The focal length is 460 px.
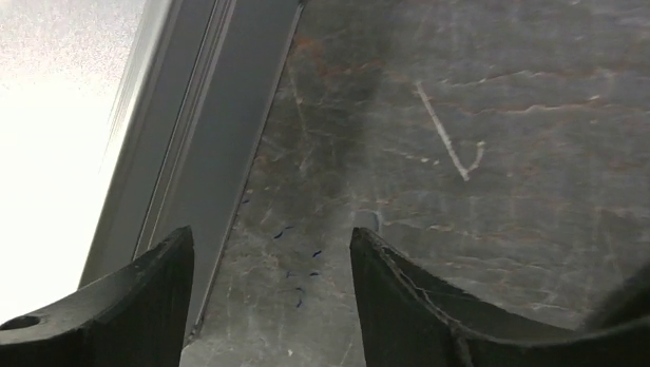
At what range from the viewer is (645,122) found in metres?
0.284

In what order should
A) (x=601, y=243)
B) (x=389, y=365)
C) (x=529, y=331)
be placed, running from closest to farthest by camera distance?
1. (x=529, y=331)
2. (x=389, y=365)
3. (x=601, y=243)

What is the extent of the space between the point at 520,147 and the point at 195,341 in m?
0.244

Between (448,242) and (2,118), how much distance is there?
0.800 ft

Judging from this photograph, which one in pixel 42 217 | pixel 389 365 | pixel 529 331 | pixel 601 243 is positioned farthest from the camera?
pixel 601 243

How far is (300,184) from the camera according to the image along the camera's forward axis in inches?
11.89

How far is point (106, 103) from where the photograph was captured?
14.7cm

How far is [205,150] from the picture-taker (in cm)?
20.9

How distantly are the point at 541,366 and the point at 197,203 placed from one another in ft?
0.636

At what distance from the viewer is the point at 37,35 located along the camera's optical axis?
0.150 meters

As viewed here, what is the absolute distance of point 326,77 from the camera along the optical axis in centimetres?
30.4

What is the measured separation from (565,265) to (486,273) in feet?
0.144

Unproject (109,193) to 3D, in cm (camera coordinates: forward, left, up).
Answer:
(14.7, 7.3, -0.3)

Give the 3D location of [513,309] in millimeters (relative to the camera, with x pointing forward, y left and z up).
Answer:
(286, -112, -76)

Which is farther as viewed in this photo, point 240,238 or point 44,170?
point 240,238

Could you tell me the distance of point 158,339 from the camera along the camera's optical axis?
0.101 m

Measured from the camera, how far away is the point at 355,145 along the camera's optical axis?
0.984 ft

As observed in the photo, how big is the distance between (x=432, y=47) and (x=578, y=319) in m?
0.185

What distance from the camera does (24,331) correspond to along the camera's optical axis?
0.062 m

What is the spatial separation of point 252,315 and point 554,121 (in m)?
0.224

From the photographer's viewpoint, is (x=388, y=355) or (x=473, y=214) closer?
(x=388, y=355)

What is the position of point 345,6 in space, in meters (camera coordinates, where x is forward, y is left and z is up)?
(0.305, -0.013, 0.117)

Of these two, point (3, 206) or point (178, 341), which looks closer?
point (178, 341)
